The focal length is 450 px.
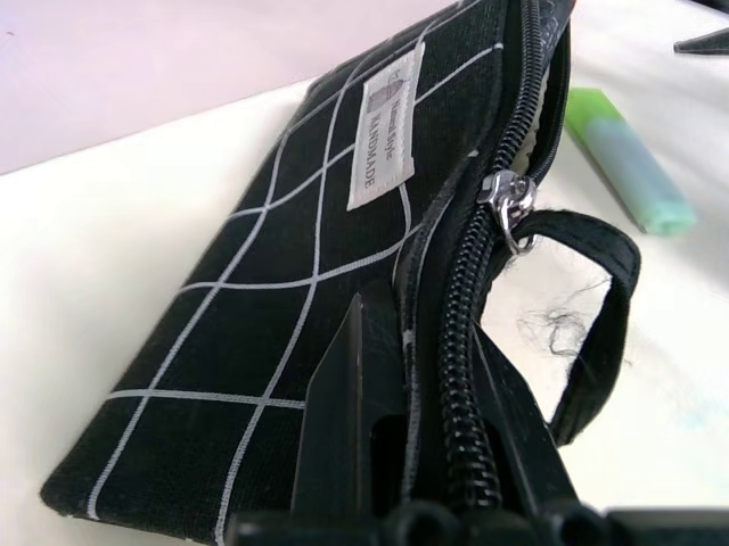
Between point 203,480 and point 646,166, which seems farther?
point 646,166

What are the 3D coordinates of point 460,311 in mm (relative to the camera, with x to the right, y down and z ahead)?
(16, 6, 73)

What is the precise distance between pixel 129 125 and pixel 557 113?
0.702 ft

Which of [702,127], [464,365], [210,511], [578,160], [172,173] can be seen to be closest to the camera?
[464,365]

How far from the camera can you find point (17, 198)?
0.619 ft

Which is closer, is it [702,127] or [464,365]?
[464,365]

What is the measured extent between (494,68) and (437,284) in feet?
0.23

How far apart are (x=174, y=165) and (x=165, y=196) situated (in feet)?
0.07

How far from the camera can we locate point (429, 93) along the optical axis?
13.5cm

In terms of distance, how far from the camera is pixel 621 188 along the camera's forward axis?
24.9 cm

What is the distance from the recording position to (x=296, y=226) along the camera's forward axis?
155mm

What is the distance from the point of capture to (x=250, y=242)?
166 millimetres

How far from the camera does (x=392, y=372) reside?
6.9 centimetres

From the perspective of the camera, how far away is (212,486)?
4.24 inches

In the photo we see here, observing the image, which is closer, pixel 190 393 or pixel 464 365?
pixel 464 365

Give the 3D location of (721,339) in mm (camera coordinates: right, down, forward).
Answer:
(170, 31, 211)

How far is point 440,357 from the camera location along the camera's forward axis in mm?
69

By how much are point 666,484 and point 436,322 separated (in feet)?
0.48

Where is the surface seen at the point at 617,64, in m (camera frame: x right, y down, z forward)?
(0.235, -0.195, 0.409)

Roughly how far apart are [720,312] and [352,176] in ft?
0.67

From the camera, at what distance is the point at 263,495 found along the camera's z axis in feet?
0.33

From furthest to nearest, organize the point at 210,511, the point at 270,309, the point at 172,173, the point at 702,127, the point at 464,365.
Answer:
1. the point at 702,127
2. the point at 172,173
3. the point at 270,309
4. the point at 210,511
5. the point at 464,365

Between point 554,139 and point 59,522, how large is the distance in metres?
0.16
